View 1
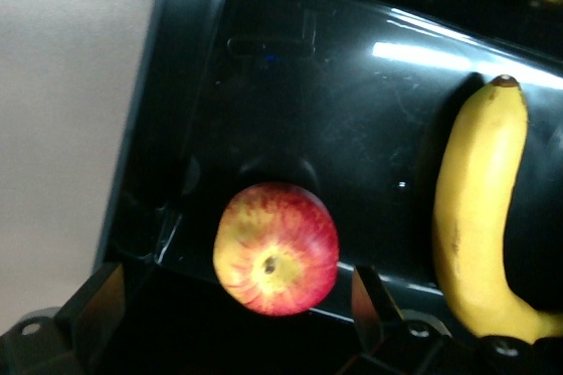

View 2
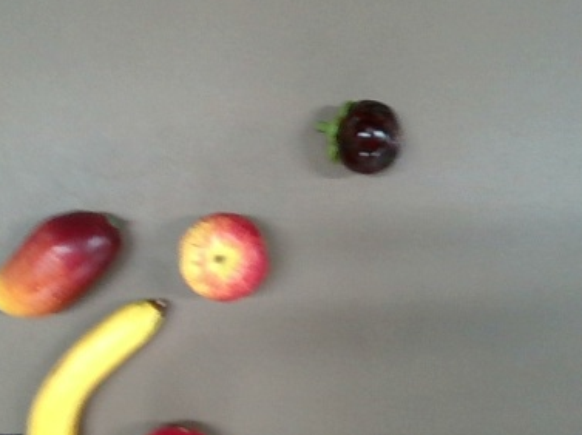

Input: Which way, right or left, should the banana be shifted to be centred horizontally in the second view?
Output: right
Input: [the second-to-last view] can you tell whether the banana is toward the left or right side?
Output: right
